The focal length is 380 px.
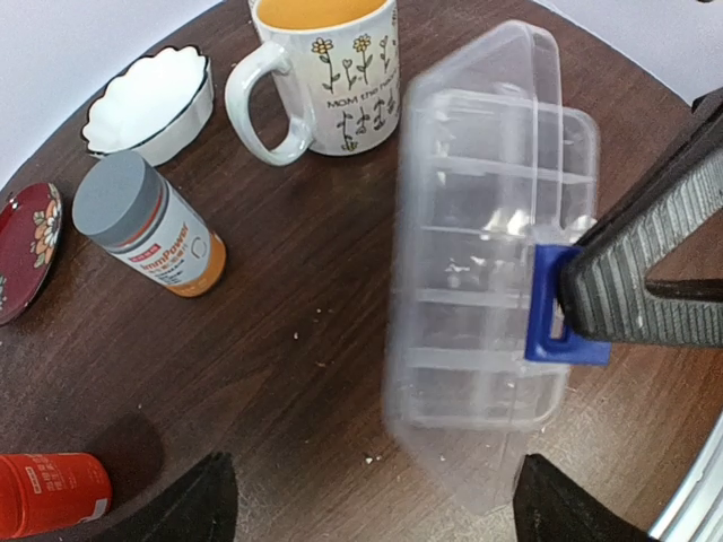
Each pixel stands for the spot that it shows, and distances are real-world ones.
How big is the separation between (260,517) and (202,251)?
173mm

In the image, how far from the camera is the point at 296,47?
0.585 feet

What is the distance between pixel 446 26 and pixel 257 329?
34.9 centimetres

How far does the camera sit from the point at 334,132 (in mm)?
248

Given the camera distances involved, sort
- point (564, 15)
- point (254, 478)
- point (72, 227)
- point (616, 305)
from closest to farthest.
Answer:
1. point (616, 305)
2. point (254, 478)
3. point (72, 227)
4. point (564, 15)

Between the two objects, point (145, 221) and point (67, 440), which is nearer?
point (145, 221)

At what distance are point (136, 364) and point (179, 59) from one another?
0.283 meters

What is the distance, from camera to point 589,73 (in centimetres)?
30.3

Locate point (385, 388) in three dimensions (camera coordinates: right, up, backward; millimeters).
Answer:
(9, -64, -224)

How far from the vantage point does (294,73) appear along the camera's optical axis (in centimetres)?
19.9

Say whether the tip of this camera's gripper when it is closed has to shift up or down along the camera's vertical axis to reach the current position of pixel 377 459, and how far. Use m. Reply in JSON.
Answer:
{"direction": "down", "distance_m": 0.052}

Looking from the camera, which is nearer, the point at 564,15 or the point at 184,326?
the point at 184,326

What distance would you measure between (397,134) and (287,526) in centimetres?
29.1

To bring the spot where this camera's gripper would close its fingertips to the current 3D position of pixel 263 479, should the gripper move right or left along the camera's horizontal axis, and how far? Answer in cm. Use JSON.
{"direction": "left", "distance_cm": 6.8}

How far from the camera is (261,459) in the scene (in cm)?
21.5

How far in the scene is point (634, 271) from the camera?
0.189 ft

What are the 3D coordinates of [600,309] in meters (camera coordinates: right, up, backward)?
(0.043, -0.005, -0.062)

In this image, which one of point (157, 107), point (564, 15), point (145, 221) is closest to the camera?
point (145, 221)

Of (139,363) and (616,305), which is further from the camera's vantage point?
(139,363)

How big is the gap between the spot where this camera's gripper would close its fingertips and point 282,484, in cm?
14.7

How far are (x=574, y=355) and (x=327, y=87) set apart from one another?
202 millimetres

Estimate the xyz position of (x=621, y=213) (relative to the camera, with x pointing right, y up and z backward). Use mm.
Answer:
(49, 13, -62)

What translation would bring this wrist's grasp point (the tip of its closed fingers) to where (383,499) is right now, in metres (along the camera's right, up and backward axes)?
(0.006, -0.077, -0.109)

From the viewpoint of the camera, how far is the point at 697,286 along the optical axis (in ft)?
0.221

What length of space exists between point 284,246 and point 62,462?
0.224 metres

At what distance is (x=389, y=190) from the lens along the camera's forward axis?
26.9 centimetres

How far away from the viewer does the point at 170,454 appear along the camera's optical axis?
217mm
